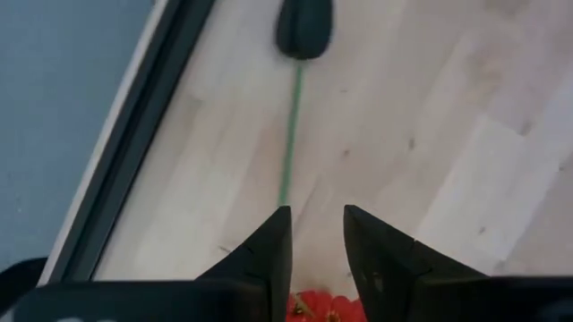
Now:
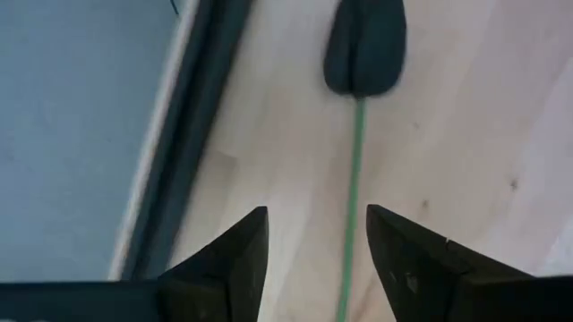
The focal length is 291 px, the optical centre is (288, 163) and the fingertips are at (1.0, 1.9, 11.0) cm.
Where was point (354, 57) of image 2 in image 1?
[296, 23]
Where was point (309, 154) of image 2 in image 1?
[258, 105]
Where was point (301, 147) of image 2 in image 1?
[252, 98]
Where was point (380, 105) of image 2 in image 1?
[316, 70]
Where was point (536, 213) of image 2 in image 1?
[426, 167]
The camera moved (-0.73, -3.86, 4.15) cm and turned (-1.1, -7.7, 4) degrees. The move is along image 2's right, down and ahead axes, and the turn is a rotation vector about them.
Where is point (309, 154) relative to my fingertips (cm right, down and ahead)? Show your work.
Match in image 1: (258, 105)
Lens distortion: small
Without the rotation = (258, 105) rotated by (1.1, 7.7, -4) degrees = (293, 100)
Parallax in y = 100 - 154 = -54 px
Pixels from centre = 100 - 163 = -63 px
Depth = (focal length · move down - pixels from centre · move ahead) / parallax = (291 · (-3.86) - (-63) · 4.15) / (-54) = (-1123.26 - (-261.45)) / (-54) = -861.81 / (-54) = 16.0 cm
Right of the camera = (x - centre x) · depth / focal length = (309 - 288) · 16.0 / 291 = 1.2 cm
Down from the camera = (y - centre y) · depth / focal length = (154 - 163) · 16.0 / 291 = -0.5 cm
From the fingertips = (right, down, depth) - fingertips = (1.2, -0.5, 16.0) - (1.0, 1.9, 11.0) = (0.2, -2.4, 5.0) cm
If I closed now, would that point be between the fingertips? no
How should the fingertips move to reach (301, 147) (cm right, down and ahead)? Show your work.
Match in image 1: (252, 98)
Lens distortion: small
Without the rotation = (252, 98) rotated by (1.1, 7.7, -4) degrees = (287, 94)
Parallax in y = 94 - 147 = -53 px
Pixels from centre = 94 - 163 = -69 px
Depth = (focal length · move down - pixels from centre · move ahead) / parallax = (291 · (-3.86) - (-69) · 4.15) / (-53) = (-1123.26 - (-286.35)) / (-53) = -836.91 / (-53) = 15.8 cm
Right of the camera = (x - centre x) · depth / focal length = (301 - 288) · 15.8 / 291 = 0.7 cm
Down from the camera = (y - centre y) · depth / focal length = (147 - 163) · 15.8 / 291 = -0.9 cm
From the fingertips = (right, down, depth) - fingertips = (0.7, -0.9, 15.8) - (1.0, 1.9, 11.0) = (-0.3, -2.8, 4.8) cm
If I closed now, would that point be between the fingertips? no
